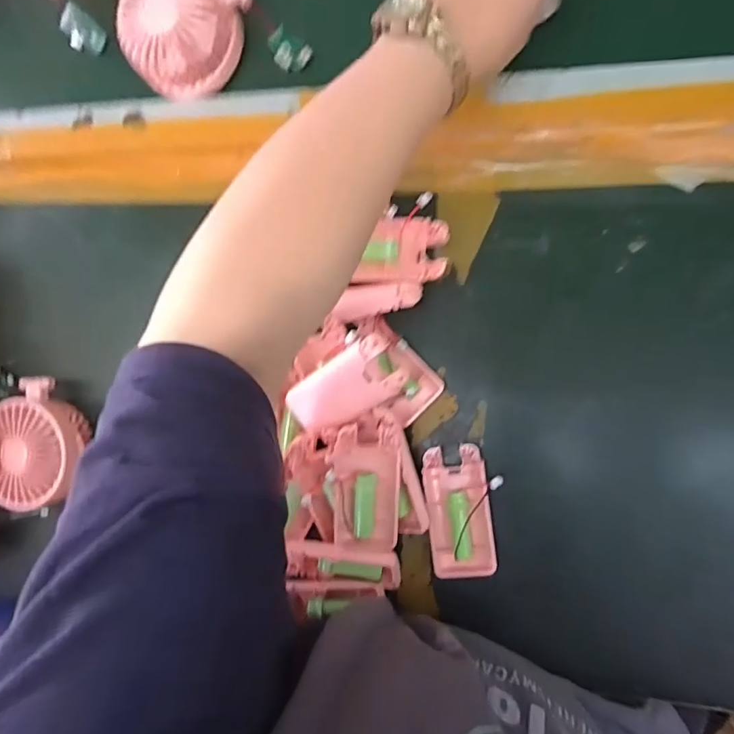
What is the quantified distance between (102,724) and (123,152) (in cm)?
43.2

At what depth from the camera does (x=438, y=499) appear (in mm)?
352

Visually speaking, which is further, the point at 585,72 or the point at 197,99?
the point at 197,99

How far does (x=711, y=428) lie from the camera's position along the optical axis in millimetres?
331

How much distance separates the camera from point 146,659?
0.155m

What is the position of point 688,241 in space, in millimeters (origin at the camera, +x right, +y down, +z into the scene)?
(234, -89, 337)

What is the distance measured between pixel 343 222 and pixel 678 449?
11.60 inches

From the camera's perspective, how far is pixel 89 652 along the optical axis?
0.483ft

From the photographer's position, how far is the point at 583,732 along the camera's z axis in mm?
277

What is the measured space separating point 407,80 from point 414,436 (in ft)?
0.764

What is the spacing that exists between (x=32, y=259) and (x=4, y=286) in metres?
0.042

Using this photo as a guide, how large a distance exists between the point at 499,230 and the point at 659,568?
0.289 metres

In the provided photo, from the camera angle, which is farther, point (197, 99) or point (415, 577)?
point (197, 99)

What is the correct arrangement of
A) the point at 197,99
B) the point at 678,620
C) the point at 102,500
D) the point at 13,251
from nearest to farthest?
the point at 102,500 < the point at 678,620 < the point at 197,99 < the point at 13,251

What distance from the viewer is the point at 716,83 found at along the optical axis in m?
0.316

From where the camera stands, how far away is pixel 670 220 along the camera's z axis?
33.7 centimetres

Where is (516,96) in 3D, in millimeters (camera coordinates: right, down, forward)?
(109, -192, 350)

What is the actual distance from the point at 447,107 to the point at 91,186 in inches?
13.40

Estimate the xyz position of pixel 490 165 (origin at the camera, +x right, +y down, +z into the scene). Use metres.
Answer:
(0.095, -0.149, 0.364)

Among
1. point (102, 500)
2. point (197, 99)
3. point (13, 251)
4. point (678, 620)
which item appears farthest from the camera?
point (13, 251)

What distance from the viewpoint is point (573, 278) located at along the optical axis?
35.6cm

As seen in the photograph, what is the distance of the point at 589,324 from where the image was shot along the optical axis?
36.0 cm

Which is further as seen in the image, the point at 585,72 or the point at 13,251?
the point at 13,251
